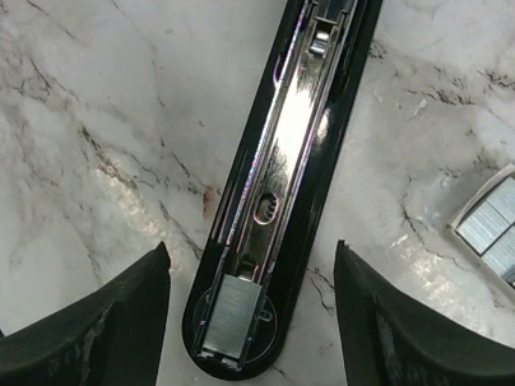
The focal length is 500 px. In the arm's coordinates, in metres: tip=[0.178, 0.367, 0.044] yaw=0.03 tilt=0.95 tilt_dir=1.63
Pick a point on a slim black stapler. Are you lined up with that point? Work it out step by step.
Slim black stapler: at (287, 144)
Spot straight below the gripper: (251, 263)
Error right in the picture ~ 0.012 m
Error up in the picture ~ 0.036 m
Picture right, in the arm's axes = (cos(yaw), sin(yaw)) = (cos(0.03), sin(0.03)) = (1.000, 0.030)
Picture up, in the arm's axes = (-sin(yaw), cos(yaw)) = (-0.030, 1.000)
Move = error right * picture right + error up * picture up = 0.012 * (1.000, 0.030) + 0.036 * (-0.030, 1.000) = (0.011, 0.036) m
New position = tip + move = (0.178, 0.367) + (0.011, 0.036) = (0.189, 0.403) m
Length of the move = sqrt(0.011**2 + 0.036**2) = 0.038 m
Lined up (within 0.02 m)? 0.038 >= 0.02, so no
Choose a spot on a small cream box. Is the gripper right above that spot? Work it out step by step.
Small cream box: at (456, 226)
Spot straight below the gripper: (251, 263)
Error right in the picture ~ 0.068 m
Error up in the picture ~ 0.010 m
Picture right, in the arm's axes = (cos(yaw), sin(yaw)) = (cos(0.03), sin(0.03)) = (1.000, 0.030)
Picture up, in the arm's axes = (-sin(yaw), cos(yaw)) = (-0.030, 1.000)
Move = error right * picture right + error up * picture up = 0.068 * (1.000, 0.030) + 0.010 * (-0.030, 1.000) = (0.068, 0.012) m
New position = tip + move = (0.178, 0.367) + (0.068, 0.012) = (0.246, 0.379) m
Length of the move = sqrt(0.068**2 + 0.012**2) = 0.069 m
Lined up (within 0.02 m)? 0.069 >= 0.02, so no
